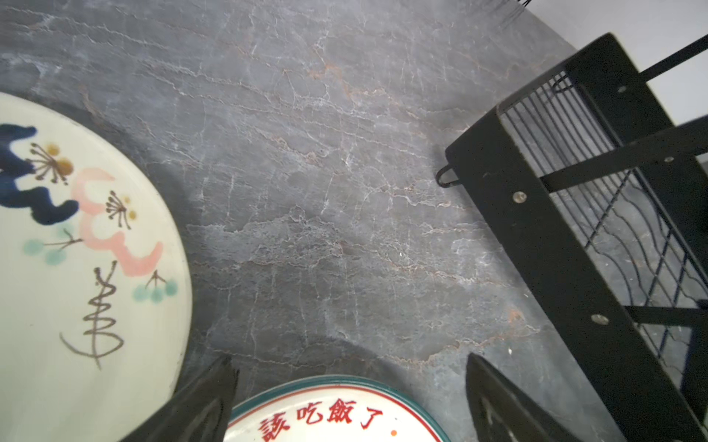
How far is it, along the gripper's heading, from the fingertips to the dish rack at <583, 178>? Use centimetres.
Around 7.7 cm to go.
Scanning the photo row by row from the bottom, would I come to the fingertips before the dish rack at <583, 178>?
Yes.
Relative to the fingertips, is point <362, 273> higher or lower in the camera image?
Point <362, 273> is higher in the camera image.
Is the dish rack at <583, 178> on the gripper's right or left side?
Easy: right.
